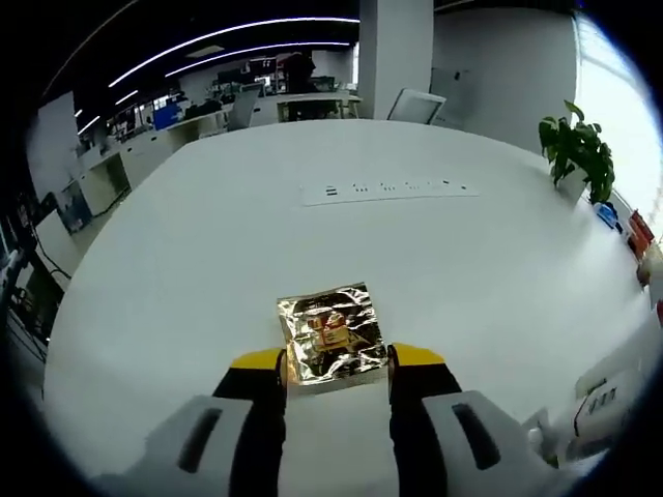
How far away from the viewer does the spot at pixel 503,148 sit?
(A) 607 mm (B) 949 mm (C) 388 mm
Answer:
(A)
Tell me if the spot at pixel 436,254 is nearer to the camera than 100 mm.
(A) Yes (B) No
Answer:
(B)
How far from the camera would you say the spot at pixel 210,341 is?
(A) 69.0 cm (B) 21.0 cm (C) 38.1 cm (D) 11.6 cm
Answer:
(D)
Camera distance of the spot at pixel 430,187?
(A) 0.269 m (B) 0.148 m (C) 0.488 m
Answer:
(A)
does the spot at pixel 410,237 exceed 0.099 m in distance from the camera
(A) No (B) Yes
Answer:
(B)
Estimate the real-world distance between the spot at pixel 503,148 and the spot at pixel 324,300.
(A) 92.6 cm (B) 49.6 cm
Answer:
(A)
